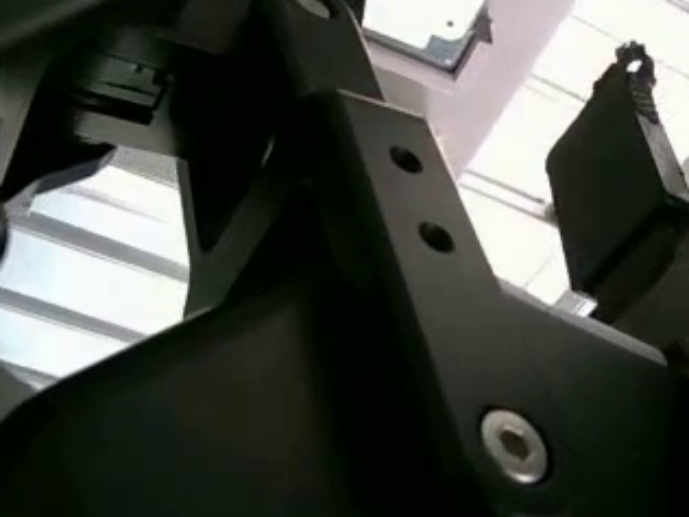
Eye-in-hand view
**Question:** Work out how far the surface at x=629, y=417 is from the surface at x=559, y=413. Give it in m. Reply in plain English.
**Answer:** The direct distance between the surface at x=629, y=417 and the surface at x=559, y=413 works out to 0.017 m.

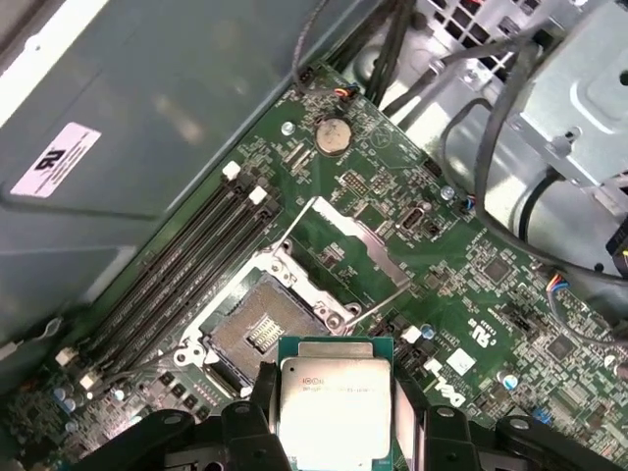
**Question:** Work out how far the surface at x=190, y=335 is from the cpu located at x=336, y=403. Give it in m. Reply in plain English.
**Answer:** The direct distance between the surface at x=190, y=335 and the cpu located at x=336, y=403 works out to 0.127 m.

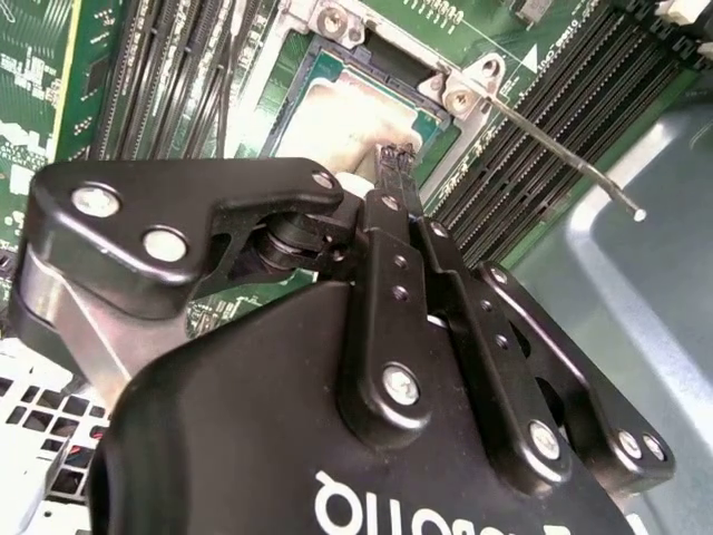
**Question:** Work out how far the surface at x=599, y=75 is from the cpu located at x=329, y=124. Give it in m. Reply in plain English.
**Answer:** The direct distance between the surface at x=599, y=75 and the cpu located at x=329, y=124 works out to 0.091 m.

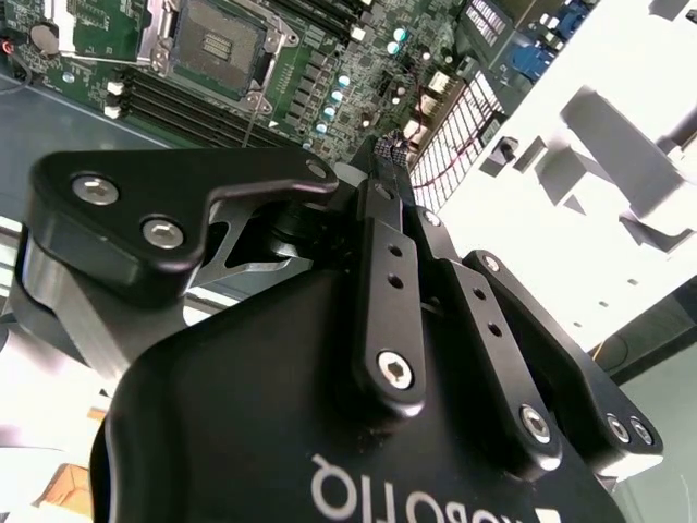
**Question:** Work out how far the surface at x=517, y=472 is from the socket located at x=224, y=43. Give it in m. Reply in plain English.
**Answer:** The direct distance between the surface at x=517, y=472 and the socket located at x=224, y=43 works out to 0.322 m.

